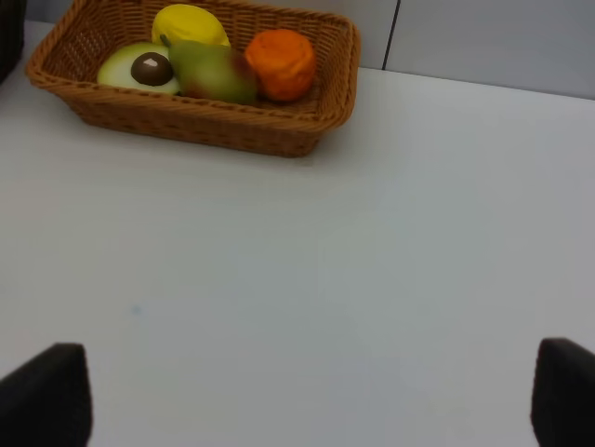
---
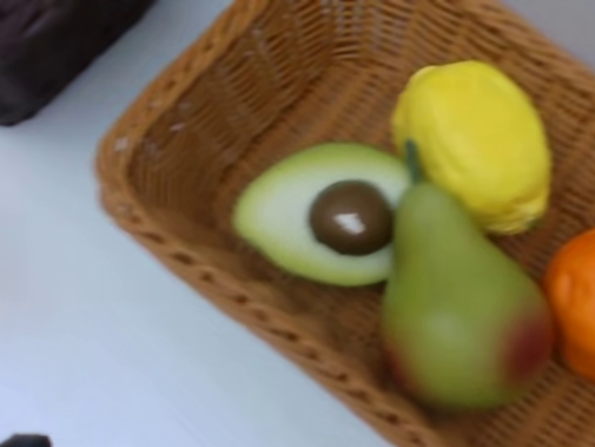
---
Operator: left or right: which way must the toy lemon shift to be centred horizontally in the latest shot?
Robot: Left
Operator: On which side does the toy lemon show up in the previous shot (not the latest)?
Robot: Left
